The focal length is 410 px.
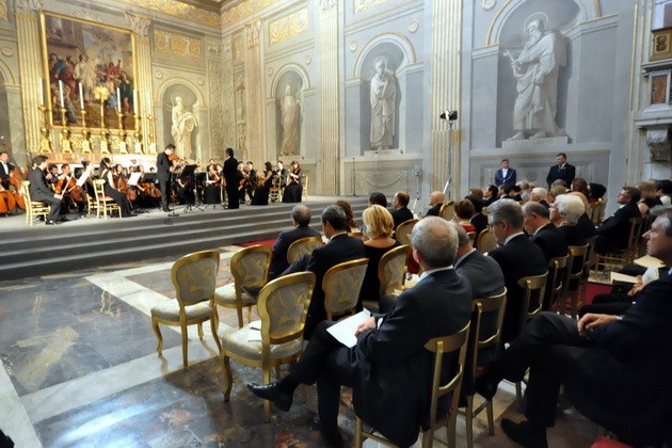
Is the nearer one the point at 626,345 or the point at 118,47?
the point at 626,345

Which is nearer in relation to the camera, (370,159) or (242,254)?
(242,254)

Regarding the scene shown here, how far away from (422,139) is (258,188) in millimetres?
4684

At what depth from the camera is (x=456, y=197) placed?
35.1ft

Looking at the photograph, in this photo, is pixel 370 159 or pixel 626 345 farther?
pixel 370 159

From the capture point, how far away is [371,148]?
1279 cm

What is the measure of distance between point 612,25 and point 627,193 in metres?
5.22

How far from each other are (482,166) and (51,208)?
9.34 m

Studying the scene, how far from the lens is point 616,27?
816 cm

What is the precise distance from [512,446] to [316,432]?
3.37ft

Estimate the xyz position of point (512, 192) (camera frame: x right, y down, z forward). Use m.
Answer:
(3.02, -0.54, 7.04)

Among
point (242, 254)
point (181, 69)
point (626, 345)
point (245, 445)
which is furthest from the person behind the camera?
point (181, 69)

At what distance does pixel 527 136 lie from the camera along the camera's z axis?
9.61 m

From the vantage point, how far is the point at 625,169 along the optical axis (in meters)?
8.12

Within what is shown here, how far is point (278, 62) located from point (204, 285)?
44.8 ft

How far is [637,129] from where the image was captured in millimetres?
7812

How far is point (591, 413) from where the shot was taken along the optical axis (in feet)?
5.80

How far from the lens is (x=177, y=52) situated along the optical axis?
15.9m

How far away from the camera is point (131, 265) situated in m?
6.64

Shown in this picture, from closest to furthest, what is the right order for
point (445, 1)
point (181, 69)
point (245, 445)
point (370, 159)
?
point (245, 445)
point (445, 1)
point (370, 159)
point (181, 69)

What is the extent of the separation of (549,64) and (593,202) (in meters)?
3.83

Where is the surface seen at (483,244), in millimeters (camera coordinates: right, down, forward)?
(1454, 205, 4055)

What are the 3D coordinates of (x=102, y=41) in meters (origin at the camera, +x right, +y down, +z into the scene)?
(-7.91, -6.21, 13.98)
